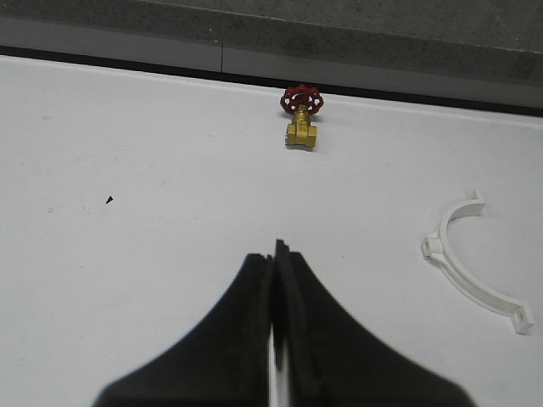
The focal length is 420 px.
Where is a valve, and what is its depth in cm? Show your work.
Position in the image: (302, 101)
Endpoints: (297, 144), (303, 85)
Span in the image = √((303 - 297)² + (144 - 85)²) = 59 px
Real span ≈ 7.2 cm
Depth = focal length × real span / span in the image = 420 × 7.2 / 59 = 51.3 cm
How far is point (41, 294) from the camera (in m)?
0.332
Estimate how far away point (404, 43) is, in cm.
51.2
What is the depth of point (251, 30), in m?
0.513
